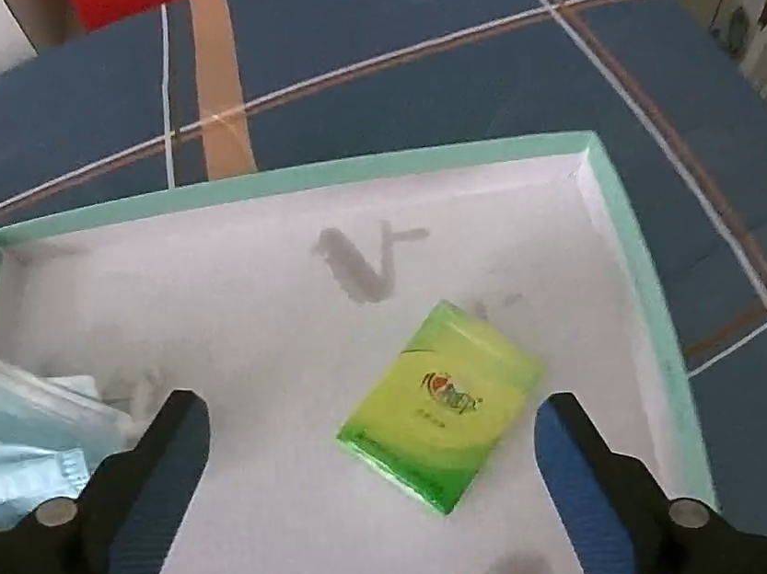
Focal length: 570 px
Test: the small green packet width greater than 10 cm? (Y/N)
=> N
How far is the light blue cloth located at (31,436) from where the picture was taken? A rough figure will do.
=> Roughly 19 cm
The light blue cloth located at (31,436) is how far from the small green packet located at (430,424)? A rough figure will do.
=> Roughly 16 cm
